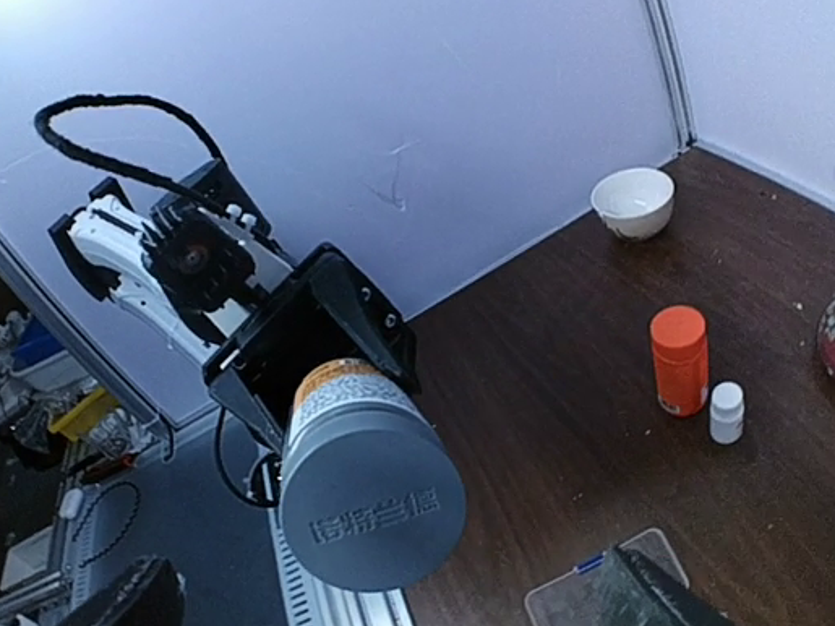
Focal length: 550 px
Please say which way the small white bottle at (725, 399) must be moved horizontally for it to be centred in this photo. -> left
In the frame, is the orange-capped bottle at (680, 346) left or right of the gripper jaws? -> right
